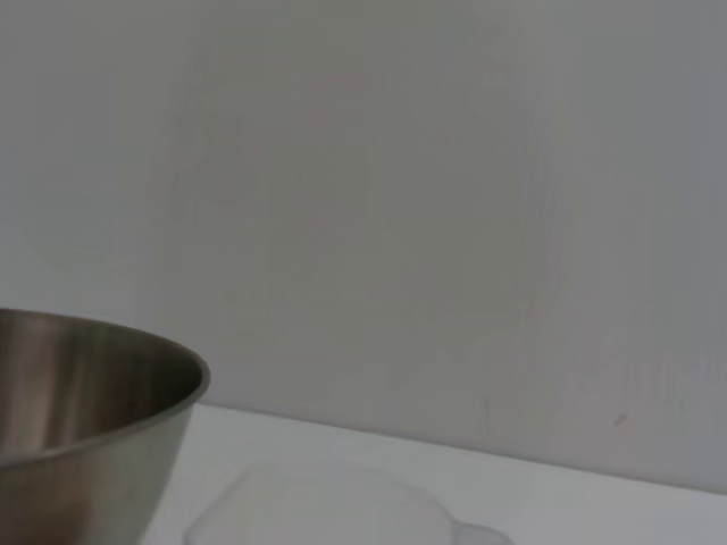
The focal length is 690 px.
- the surface at (149, 278) observed depth: 0.51 metres
- greater camera distance (the surface at (34, 462), the surface at (41, 69)): The surface at (41, 69)
- viewer distance to the surface at (618, 274): 0.44 metres
- the surface at (640, 325) depth estimate: 0.45 metres
- the surface at (212, 412) observed depth: 0.51 metres
- range to the surface at (692, 365): 0.45 metres
